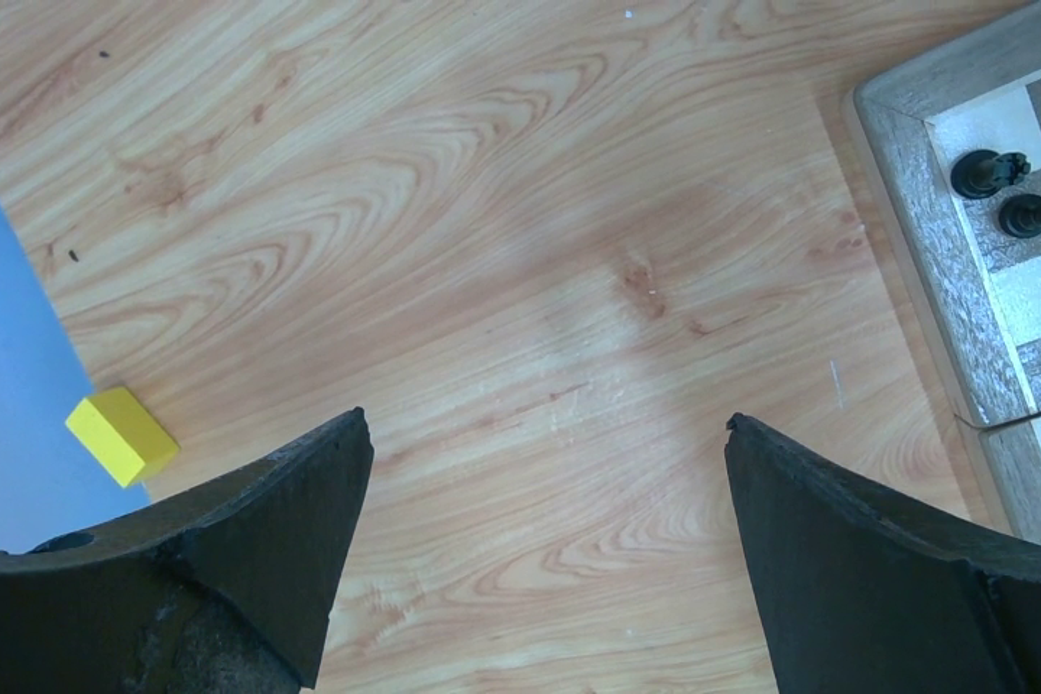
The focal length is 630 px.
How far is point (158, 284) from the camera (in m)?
0.343
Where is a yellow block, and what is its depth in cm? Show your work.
Location: (110, 420)
Edges: (86, 396), (155, 472)
Size in pixels = √((155 - 86)² + (472 - 396)²) = 103 px
Real size ≈ 5.5 cm
Distance from the camera = focal length · real size / size in pixels = 630 · 5.5 / 103 = 33.6 cm
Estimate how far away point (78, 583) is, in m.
0.057
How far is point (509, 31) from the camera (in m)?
0.277
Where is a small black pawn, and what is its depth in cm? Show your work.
Location: (986, 169)
Edges: (952, 174), (1027, 174)
Size in pixels = 1027 - 952 = 75 px
Real size ≈ 2.5 cm
Distance from the camera = focal length · real size / size in pixels = 630 · 2.5 / 75 = 21.0 cm
